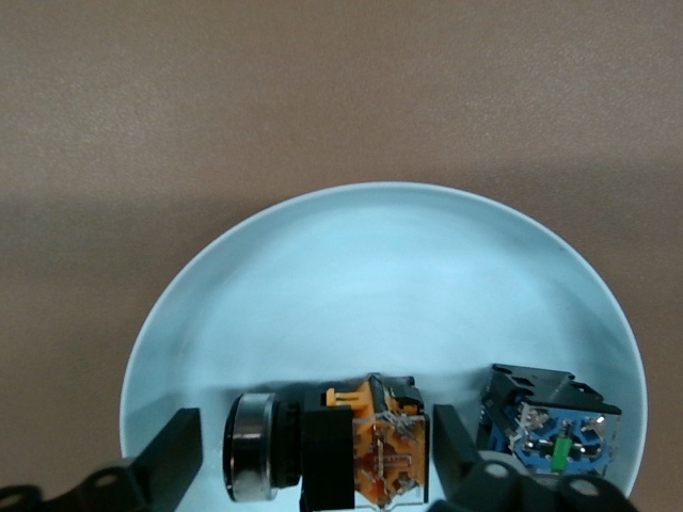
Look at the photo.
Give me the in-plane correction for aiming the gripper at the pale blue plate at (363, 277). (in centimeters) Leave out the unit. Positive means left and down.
[-1.7, -5.7]
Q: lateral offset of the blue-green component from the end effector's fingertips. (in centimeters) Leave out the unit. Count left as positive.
-7.9
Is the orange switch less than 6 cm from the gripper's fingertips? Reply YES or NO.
YES
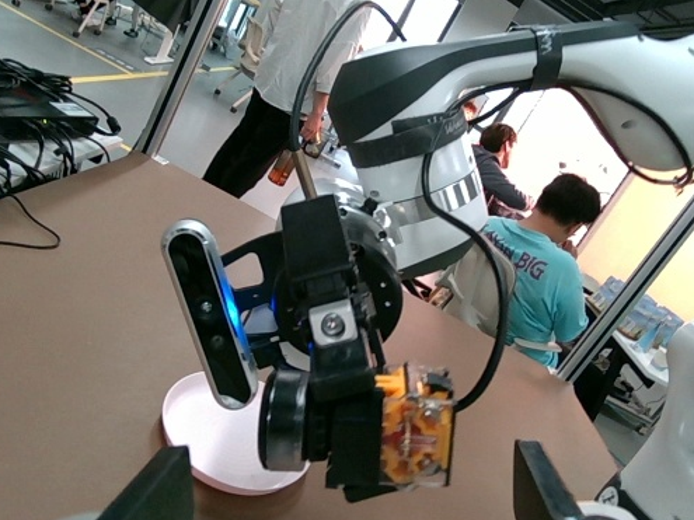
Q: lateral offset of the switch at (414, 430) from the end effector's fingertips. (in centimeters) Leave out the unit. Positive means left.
-2.3
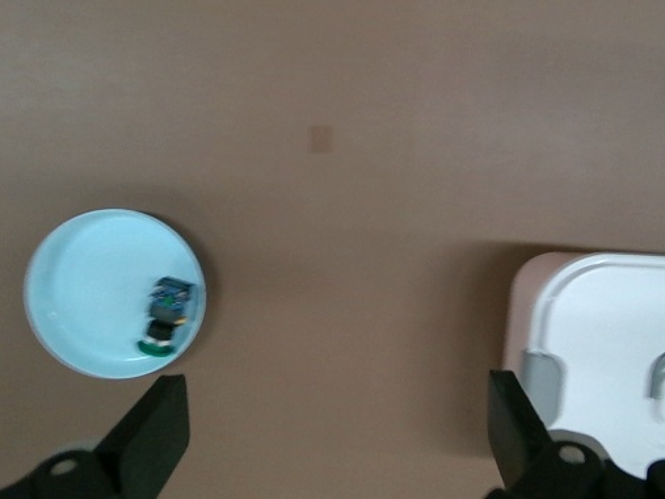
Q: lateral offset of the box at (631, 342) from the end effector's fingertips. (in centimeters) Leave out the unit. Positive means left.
-22.7
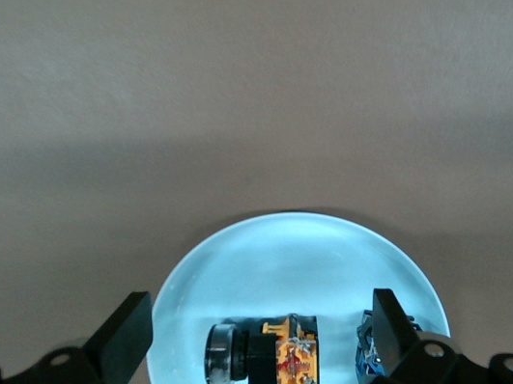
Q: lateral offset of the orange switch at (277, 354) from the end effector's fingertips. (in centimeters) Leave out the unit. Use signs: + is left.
-0.4
